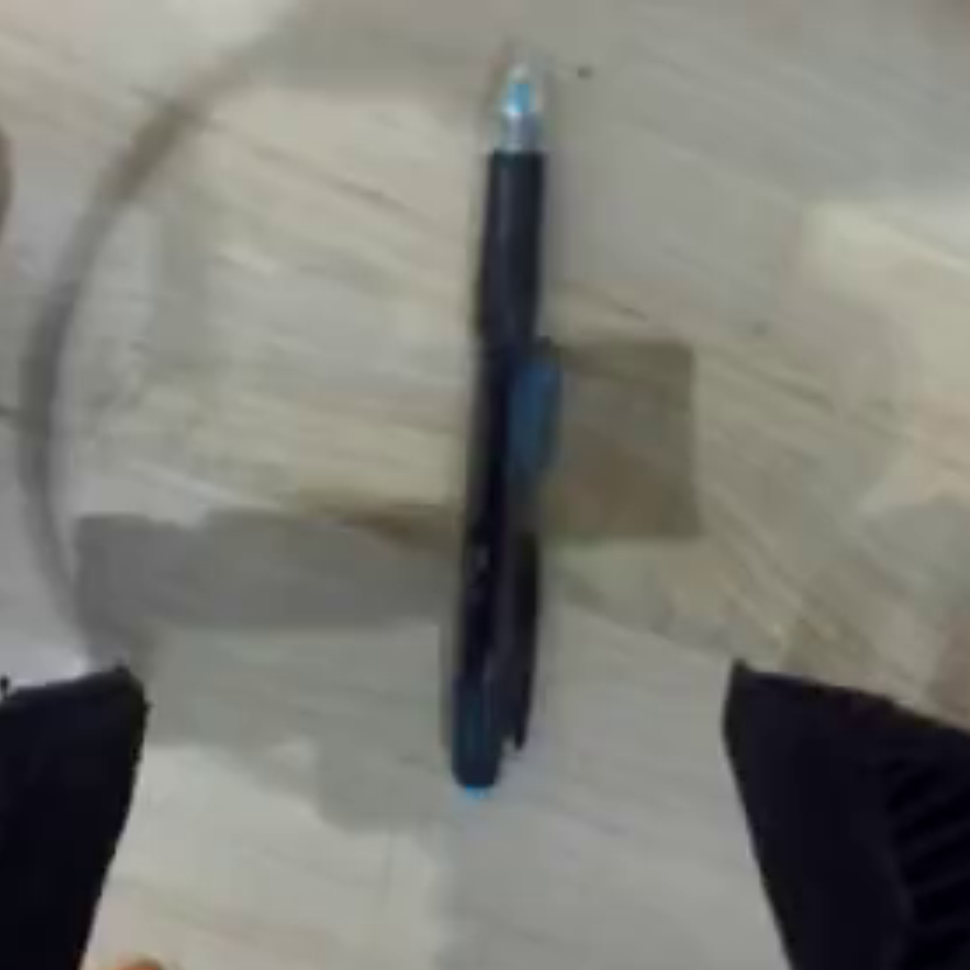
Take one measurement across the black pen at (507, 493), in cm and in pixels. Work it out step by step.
Real size ≈ 14.2 cm
Edge pixels: (490, 787), (534, 67)
Size in the image = sqrt((534 - 490)^2 + (787 - 67)^2) = 721 px
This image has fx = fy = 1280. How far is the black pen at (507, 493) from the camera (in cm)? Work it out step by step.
Distance = focal length * real size / size in the image = 1280 * 14.2 / 721 = 25.2 cm
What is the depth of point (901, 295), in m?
0.25
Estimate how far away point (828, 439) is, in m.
0.26
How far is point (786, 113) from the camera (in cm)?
23.8
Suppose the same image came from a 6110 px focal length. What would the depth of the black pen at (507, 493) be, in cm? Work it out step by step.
Distance = focal length * real size / size in the image = 6110 * 14.2 / 721 = 120.3 cm
